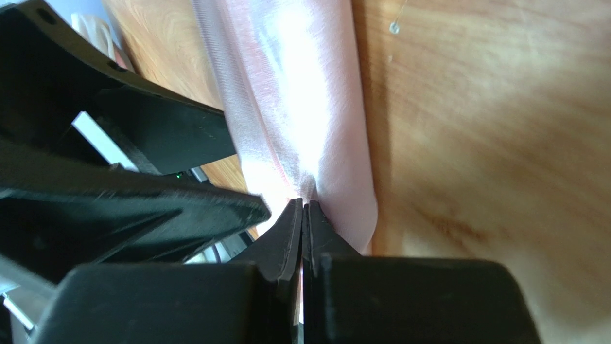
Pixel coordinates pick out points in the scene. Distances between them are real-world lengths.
point-to-point distance the spot at (29, 126)–the spot at (557, 122) ... 179 mm.
greater camera distance (the spot at (348, 261), the spot at (29, 126)) ... The spot at (29, 126).
greater camera distance (the spot at (419, 130), the spot at (54, 145)) ... The spot at (54, 145).
the spot at (30, 221) depth ... 108 mm.
nearest pick (the spot at (557, 122), the spot at (407, 226)) ... The spot at (557, 122).
d(the spot at (419, 130), the spot at (407, 226)) ... 39 mm.
